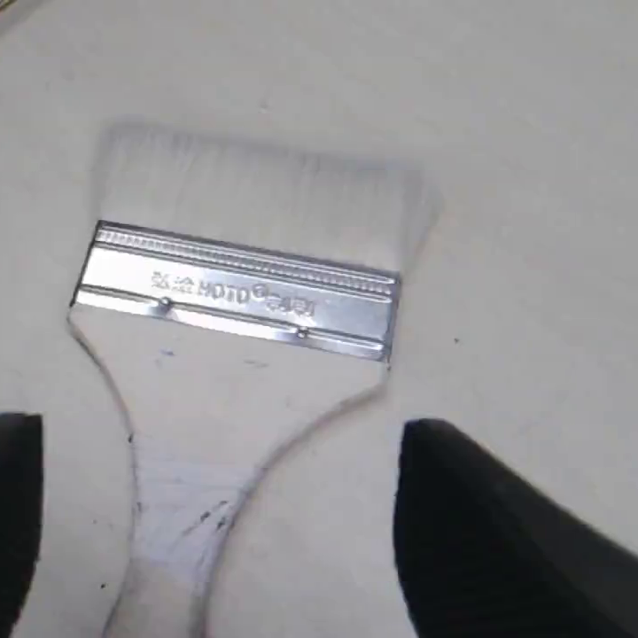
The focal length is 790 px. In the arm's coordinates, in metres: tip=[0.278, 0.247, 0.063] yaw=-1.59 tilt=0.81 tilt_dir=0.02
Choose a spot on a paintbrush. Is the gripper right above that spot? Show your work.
Paintbrush: at (242, 355)
Where the gripper would land: (228, 555)
Offset right in the picture ≈ 0.003 m
Offset up in the picture ≈ 0.055 m
Picture right, in the arm's axes = (cos(yaw), sin(yaw)) = (cos(-1.59), sin(-1.59)) = (-0.019, -1.000)
Picture up, in the arm's axes = (-sin(yaw), cos(yaw)) = (1.000, -0.019)
Move = offset right · picture right + offset up · picture up = 0.003 · (-0.019, -1.000) + 0.055 · (1.000, -0.019) = (0.055, -0.004) m
Goal = tip + move = (0.278, 0.247) + (0.055, -0.004) = (0.333, 0.243) m
Distance to move = √(0.055² + (-0.004)²) = 0.055 m
Lined up (within 0.02 m)? 0.055 ≥ 0.02, so no
